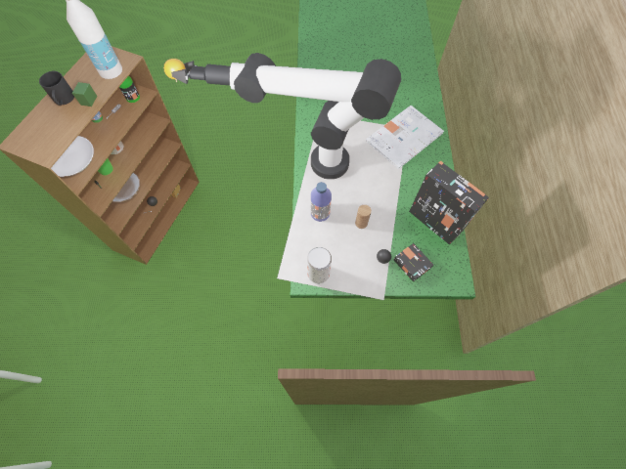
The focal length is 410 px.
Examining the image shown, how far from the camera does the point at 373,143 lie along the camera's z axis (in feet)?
4.537

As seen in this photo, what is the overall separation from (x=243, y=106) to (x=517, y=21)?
1691 mm

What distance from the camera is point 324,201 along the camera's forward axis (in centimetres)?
116.4

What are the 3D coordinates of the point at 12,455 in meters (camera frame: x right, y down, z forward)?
(-1.337, 0.985, 1.813)

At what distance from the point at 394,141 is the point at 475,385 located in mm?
800

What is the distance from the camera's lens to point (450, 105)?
2.237 meters

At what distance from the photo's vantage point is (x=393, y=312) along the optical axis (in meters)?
2.103

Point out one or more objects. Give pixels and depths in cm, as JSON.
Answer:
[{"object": "box", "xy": [413, 262], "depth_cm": 118.0}, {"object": "can", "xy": [319, 265], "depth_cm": 107.4}, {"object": "book", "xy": [404, 137], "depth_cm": 139.4}]

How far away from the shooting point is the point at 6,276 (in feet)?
7.118

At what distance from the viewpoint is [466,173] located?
2001mm

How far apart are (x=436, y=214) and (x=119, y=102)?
4.601ft

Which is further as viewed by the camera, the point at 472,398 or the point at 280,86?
the point at 472,398

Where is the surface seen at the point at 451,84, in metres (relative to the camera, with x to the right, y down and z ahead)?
(0.755, -0.819, 2.225)

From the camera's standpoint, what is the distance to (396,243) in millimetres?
1237

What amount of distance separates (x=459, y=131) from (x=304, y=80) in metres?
1.282

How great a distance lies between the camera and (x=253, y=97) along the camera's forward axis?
1.228m

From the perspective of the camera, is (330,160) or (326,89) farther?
(330,160)

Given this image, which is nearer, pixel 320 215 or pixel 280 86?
pixel 280 86
